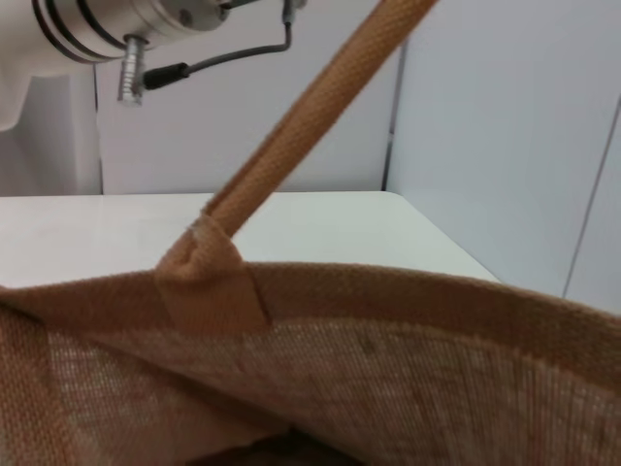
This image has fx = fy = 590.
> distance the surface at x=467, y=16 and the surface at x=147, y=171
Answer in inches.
about 17.0 in
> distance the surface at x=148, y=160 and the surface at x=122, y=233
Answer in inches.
about 6.1 in
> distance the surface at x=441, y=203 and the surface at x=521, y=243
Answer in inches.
about 6.4 in
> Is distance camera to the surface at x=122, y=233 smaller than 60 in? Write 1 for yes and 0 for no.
1
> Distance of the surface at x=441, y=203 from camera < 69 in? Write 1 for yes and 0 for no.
1
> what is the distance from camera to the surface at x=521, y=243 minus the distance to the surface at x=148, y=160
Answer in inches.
about -7.3 in
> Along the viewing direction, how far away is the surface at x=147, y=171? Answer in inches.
about 30.1 in
